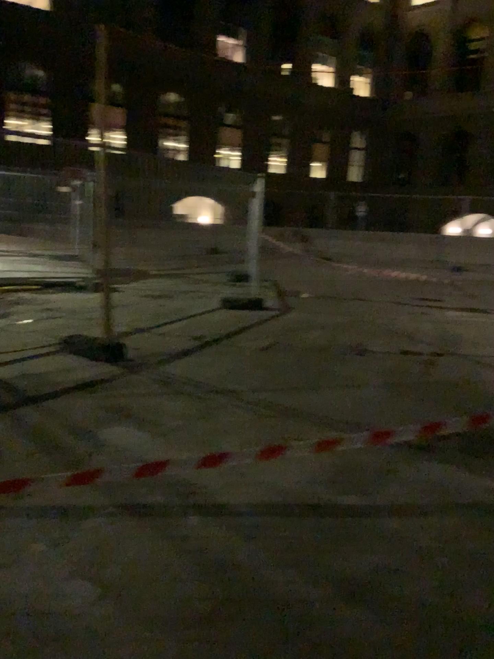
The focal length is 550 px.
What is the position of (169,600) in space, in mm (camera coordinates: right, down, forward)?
(-277, 1008, 1990)

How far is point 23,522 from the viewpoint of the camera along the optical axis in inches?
97.2

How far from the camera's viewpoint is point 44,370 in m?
4.54

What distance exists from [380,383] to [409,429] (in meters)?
0.90

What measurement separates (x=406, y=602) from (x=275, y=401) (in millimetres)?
2172

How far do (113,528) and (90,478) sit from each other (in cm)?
50

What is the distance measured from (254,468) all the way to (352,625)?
1.26 m

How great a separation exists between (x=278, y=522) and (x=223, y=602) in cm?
59

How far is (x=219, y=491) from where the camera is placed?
280 cm

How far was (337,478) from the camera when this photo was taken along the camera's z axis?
9.87 ft

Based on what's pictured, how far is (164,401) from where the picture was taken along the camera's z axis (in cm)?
401

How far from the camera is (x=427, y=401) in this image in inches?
168

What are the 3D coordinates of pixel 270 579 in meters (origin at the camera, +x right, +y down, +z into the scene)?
(0.09, 1.00, 2.12)

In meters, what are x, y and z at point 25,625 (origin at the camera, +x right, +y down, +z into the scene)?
(-0.74, 1.02, 1.85)

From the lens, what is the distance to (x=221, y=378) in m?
4.59

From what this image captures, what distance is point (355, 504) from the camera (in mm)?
2730

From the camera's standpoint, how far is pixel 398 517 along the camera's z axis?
2625 mm

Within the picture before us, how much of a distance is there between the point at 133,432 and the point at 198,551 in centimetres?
131
